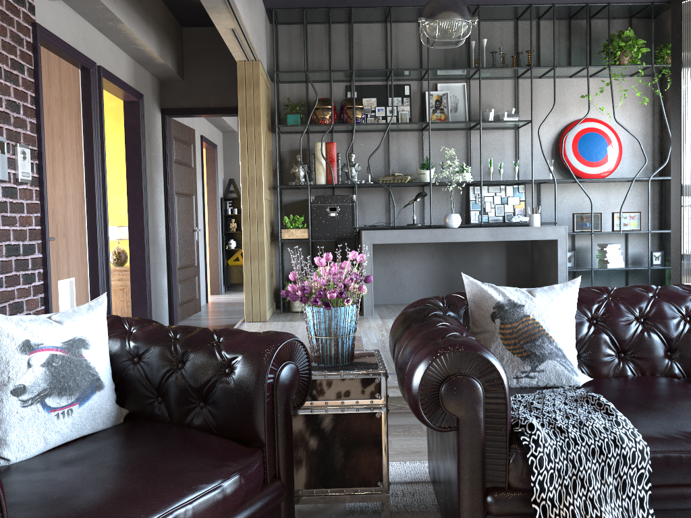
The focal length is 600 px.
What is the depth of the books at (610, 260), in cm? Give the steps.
Edge pixels: (598, 260), (623, 259)
Actual size ≈ 27.9 cm
Size in the image = √((623 - 598)² + (260 - 259)²) = 25 px
Depth = focal length × actual size / size in the image = 600 × 27.9 / 25 = 669.6 cm
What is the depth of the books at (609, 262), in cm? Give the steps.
Edge pixels: (598, 261), (623, 262)
Actual size ≈ 28.9 cm
Size in the image = √((623 - 598)² + (262 - 261)²) = 25 px
Depth = focal length × actual size / size in the image = 600 × 28.9 / 25 = 693.6 cm
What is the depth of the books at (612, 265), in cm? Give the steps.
Edge pixels: (598, 265), (624, 264)
Actual size ≈ 30.0 cm
Size in the image = √((624 - 598)² + (265 - 264)²) = 26 px
Depth = focal length × actual size / size in the image = 600 × 30.0 / 26 = 692.3 cm
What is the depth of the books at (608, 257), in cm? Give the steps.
Edge pixels: (596, 256), (622, 257)
Actual size ≈ 30.0 cm
Size in the image = √((622 - 596)² + (257 - 256)²) = 26 px
Depth = focal length × actual size / size in the image = 600 × 30.0 / 26 = 692.3 cm
